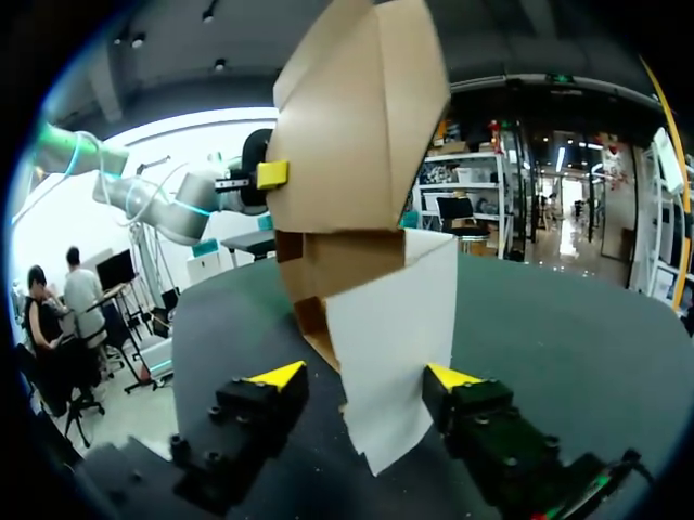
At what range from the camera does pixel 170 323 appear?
1160 mm

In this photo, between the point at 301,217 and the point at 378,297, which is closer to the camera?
the point at 378,297

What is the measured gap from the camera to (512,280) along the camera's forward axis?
0.389 meters

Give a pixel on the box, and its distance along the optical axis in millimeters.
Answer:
[358, 130], 97 millimeters

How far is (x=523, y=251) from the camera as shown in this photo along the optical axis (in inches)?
79.62

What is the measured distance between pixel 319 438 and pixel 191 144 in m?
3.446

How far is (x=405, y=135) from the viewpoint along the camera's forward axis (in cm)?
7.2

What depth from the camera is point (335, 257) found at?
0.227 m

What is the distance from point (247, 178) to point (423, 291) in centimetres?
26.1

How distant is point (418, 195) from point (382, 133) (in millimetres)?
3019

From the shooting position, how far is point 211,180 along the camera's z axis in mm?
346

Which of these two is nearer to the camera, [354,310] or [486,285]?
[354,310]

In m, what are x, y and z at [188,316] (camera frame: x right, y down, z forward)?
(-0.366, 0.080, 0.368)

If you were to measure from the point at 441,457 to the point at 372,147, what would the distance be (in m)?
0.193

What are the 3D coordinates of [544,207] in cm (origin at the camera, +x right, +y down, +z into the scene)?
(423.1, -165.6, 384.1)

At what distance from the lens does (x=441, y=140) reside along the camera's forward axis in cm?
227.3

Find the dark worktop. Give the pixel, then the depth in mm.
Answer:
(543, 315), 253 mm

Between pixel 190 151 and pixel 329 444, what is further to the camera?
pixel 190 151

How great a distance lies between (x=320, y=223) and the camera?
5.84 inches
